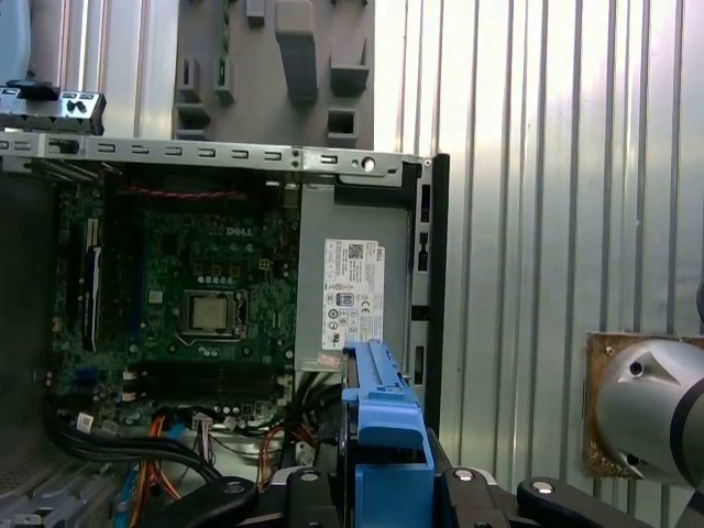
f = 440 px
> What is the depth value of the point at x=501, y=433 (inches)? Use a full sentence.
The z-distance from the camera to the point at x=501, y=433 is 18.7 in.
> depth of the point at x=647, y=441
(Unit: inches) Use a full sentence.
The point at x=647, y=441 lies at roughly 16.0 in from the camera.
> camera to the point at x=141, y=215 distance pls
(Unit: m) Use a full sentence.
The estimated depth of the point at x=141, y=215 from the camera is 0.436 m.
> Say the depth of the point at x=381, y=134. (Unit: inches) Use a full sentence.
The point at x=381, y=134 is at a depth of 18.6 in.
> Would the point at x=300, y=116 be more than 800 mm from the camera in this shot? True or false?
False
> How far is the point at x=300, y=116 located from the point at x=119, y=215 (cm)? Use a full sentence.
The point at x=300, y=116 and the point at x=119, y=215 are 20.6 cm apart.
